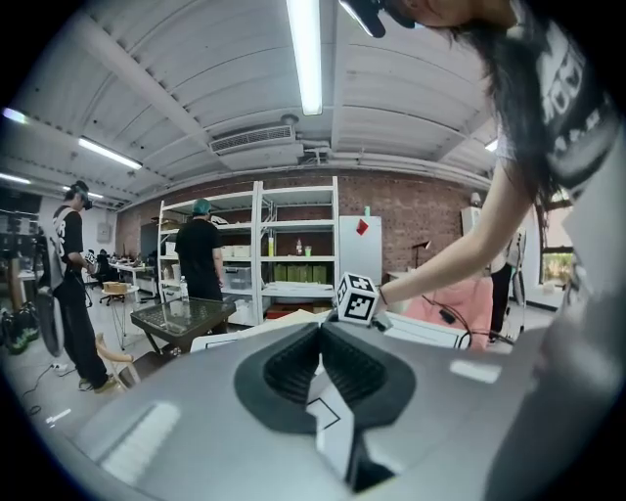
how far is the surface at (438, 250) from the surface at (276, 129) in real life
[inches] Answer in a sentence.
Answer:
Going straight from the surface at (276, 129) to the surface at (438, 250) covers 129.0 inches.
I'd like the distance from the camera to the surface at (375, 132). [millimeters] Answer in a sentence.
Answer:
The estimated depth of the surface at (375, 132) from the camera is 1846 millimeters.
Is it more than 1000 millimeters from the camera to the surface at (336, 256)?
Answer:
Yes.
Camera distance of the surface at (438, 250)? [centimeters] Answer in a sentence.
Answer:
The camera sees the surface at (438, 250) at a depth of 225.5 centimeters.
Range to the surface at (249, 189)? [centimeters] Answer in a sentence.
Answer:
Looking through the camera, the surface at (249, 189) is about 247.7 centimeters away.
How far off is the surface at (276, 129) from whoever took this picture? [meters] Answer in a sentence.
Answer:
Seen from the camera, the surface at (276, 129) lies at a depth of 1.600 meters.
